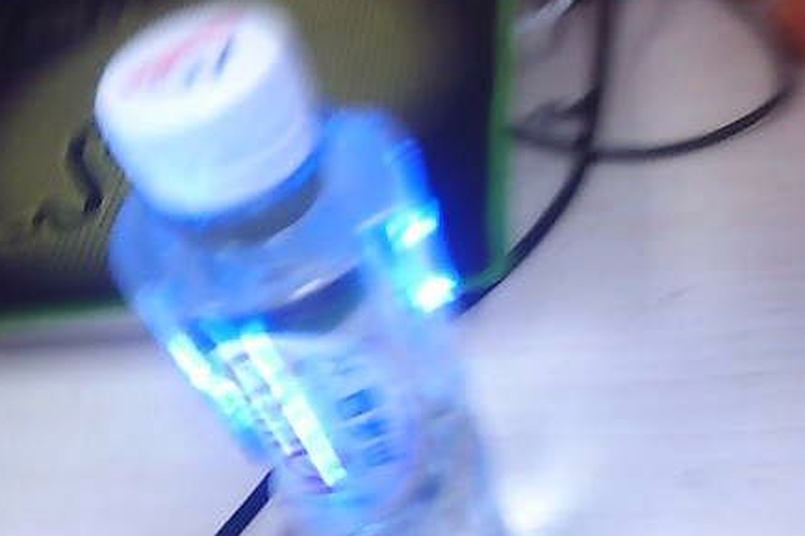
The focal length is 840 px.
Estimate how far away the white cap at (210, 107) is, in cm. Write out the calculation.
Physical size ≈ 3.3 cm
Opposite edges: (115, 155), (304, 60)
Apparent size = √((304 - 115)² + (155 - 60)²) = 212 px
Depth = focal length × physical size / apparent size = 840 × 3.3 / 212 = 13.1 cm
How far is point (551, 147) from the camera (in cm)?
37.6
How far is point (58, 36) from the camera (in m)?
0.41
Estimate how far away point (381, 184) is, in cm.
14.4
